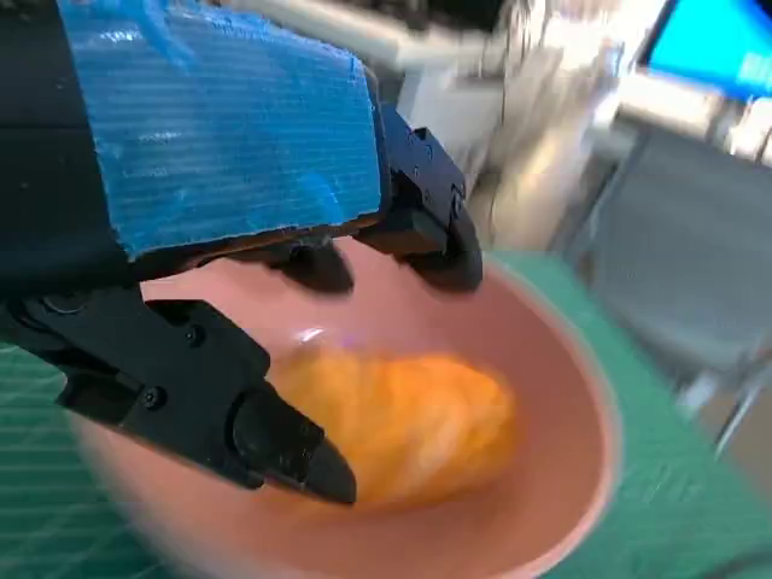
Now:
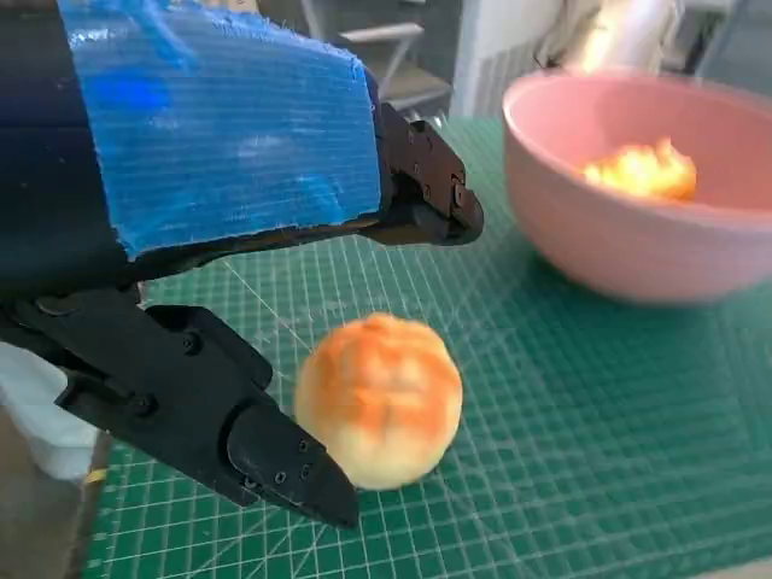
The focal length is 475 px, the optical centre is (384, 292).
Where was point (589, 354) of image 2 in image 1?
out of view
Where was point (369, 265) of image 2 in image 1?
out of view
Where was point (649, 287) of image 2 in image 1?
out of view
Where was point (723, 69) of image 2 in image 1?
[619, 221]
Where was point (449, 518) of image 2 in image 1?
out of view
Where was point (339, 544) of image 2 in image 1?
out of view
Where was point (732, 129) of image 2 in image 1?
[517, 330]
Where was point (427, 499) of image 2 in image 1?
out of view
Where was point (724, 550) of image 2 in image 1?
out of view
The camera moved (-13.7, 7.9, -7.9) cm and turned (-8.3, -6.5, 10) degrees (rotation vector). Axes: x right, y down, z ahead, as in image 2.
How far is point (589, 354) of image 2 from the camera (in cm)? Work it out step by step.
Same point in image 1: out of view, so can't triangulate
Depth ≈ 26.3 cm
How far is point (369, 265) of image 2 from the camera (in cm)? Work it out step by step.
Same point in image 1: out of view, so can't triangulate
Depth ≈ 30.9 cm
